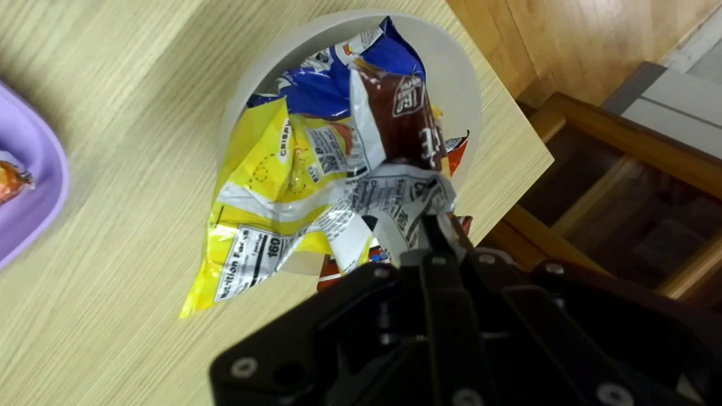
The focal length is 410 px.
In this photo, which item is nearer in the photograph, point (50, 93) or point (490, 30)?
point (50, 93)

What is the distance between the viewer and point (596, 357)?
7.9 cm

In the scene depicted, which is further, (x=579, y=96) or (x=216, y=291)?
(x=579, y=96)

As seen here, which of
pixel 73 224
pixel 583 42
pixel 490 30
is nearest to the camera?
pixel 73 224

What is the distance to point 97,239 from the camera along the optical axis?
1.076ft

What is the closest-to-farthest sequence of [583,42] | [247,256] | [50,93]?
1. [247,256]
2. [50,93]
3. [583,42]

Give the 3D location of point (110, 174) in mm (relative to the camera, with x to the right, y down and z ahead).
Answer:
(-186, -21, 304)

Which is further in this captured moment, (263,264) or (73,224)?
(73,224)

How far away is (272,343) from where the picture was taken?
0.306 ft

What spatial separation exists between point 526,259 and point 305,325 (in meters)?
1.17

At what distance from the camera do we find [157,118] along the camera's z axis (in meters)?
0.30

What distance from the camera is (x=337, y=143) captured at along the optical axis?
23.3cm

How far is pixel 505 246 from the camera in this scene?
48.38 inches

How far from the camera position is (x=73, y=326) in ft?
1.19

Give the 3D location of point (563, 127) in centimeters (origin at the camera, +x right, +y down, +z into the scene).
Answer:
(75.2, -28.7, 156.1)

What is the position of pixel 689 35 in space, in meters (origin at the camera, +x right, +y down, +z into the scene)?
(1.344, -0.695, 1.713)

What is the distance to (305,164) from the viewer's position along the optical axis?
0.23 meters

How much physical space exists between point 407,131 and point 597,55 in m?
1.71

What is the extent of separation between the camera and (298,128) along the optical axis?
230 mm

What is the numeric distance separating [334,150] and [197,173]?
157 millimetres

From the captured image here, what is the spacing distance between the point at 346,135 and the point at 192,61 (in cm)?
13.0

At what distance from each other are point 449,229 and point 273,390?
8.8cm

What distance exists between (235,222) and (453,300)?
0.14 m
